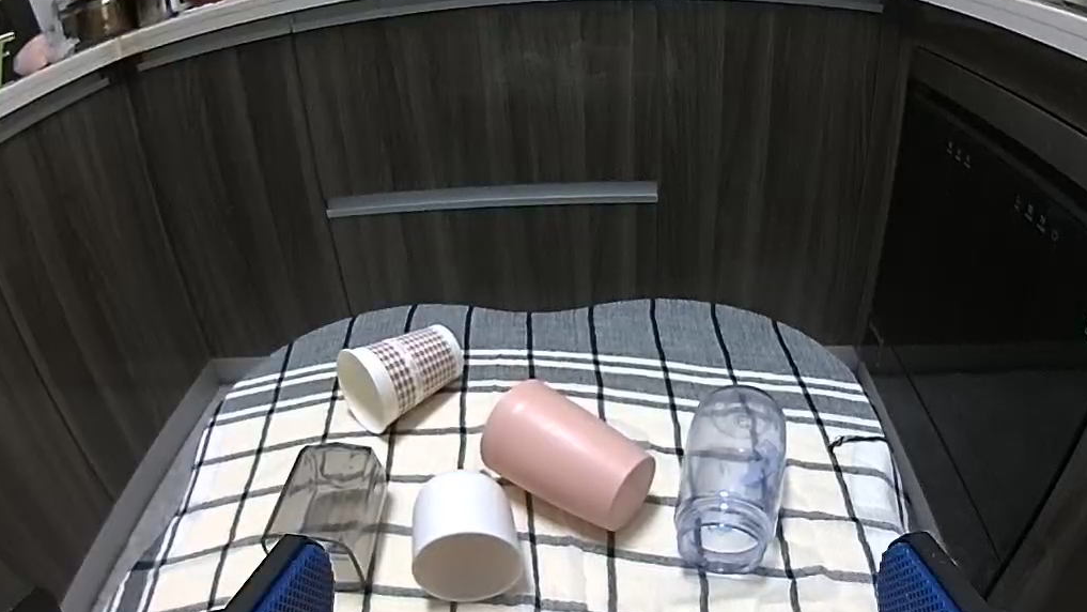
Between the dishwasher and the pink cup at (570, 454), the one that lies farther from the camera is the dishwasher.
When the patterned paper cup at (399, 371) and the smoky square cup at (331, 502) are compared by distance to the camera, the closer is the smoky square cup.
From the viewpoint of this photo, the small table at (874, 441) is 503mm away.
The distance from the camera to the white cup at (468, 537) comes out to 367mm.
